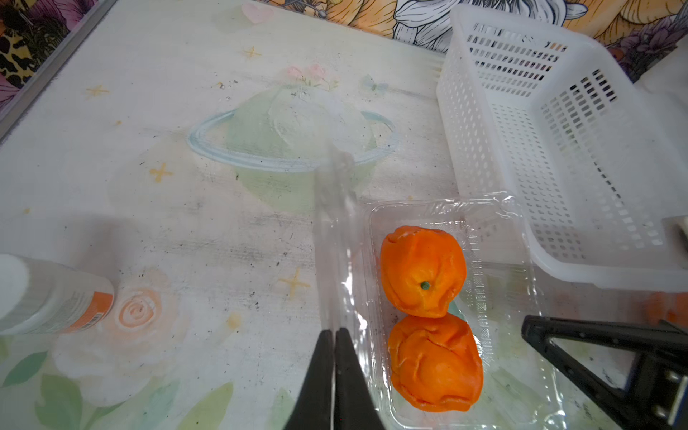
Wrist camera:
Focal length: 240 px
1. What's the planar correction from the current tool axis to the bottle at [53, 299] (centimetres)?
It's 17.3 centimetres left and 2.5 centimetres down in the gripper's frame.
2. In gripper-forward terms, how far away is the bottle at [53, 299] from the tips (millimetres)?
About 46 millimetres.
